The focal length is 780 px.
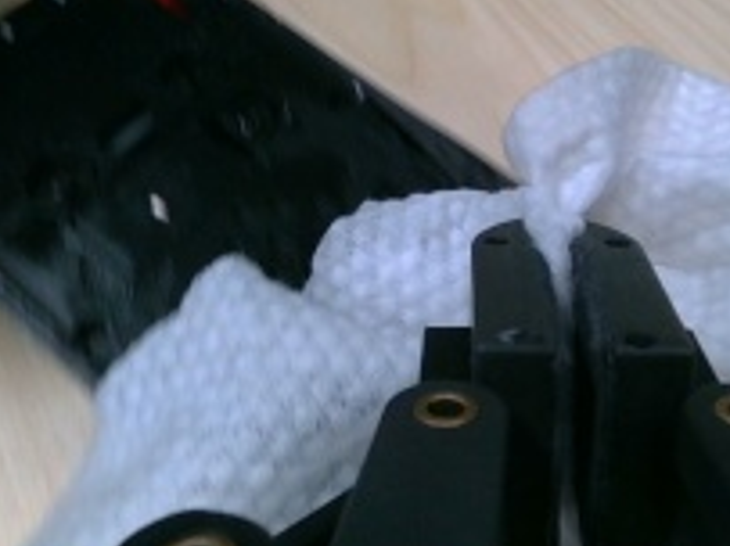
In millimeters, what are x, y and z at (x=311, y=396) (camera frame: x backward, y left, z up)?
(-91, 6, -14)

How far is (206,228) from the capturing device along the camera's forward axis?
5.37 inches

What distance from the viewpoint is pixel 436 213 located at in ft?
0.323

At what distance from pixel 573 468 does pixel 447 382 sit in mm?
19

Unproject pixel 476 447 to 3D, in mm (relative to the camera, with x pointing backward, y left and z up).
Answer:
(-62, -9, -14)

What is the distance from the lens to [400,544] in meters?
0.054

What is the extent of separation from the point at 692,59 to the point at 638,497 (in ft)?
0.436

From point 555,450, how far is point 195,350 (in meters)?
0.046

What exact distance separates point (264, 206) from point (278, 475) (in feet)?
0.168

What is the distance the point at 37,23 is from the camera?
15.4cm

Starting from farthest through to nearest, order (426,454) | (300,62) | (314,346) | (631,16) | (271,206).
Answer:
(631,16)
(300,62)
(271,206)
(314,346)
(426,454)

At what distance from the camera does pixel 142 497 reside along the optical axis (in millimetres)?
91

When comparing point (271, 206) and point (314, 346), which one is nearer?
point (314, 346)

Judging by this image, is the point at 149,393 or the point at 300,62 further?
the point at 300,62

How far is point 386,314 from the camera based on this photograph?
97 millimetres

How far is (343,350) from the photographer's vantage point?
0.304ft

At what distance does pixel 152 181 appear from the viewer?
14.0 centimetres

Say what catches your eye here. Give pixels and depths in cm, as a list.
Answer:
- bunched white wipe [713, 188]: 9.1 cm
